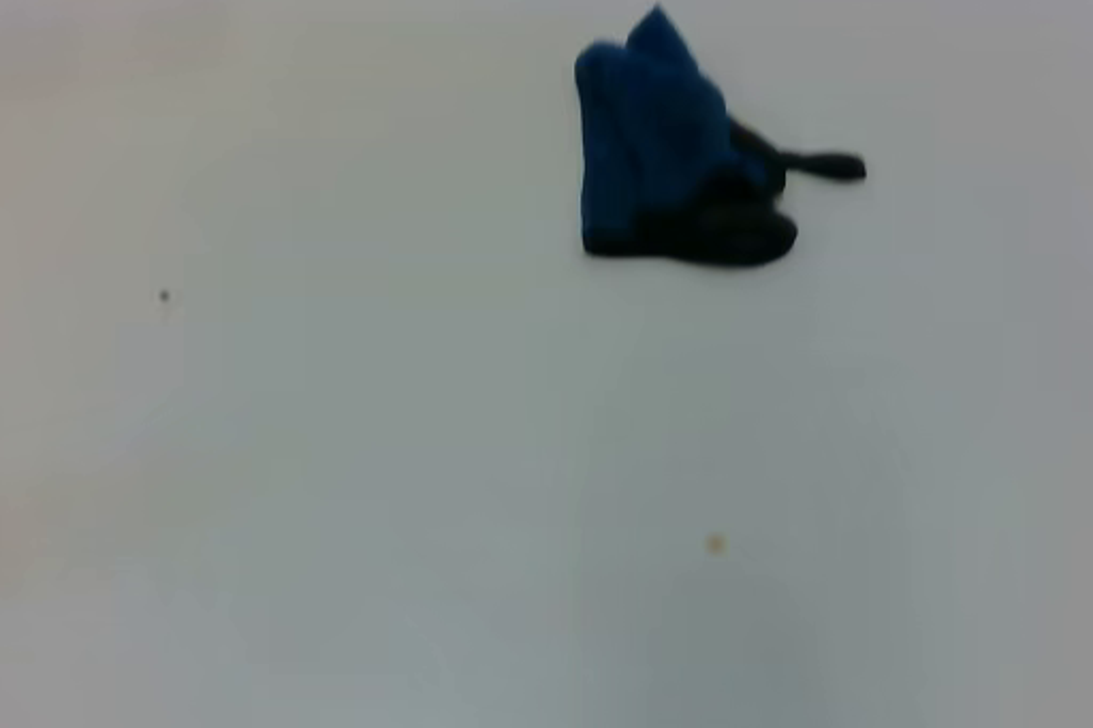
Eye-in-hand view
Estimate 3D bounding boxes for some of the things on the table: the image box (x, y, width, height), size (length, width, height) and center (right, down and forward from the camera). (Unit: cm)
1. blue cloth: [574, 6, 195, 244]; [10.5, 8.4, 2.8]; [4.0, -10.6, 61.7] cm

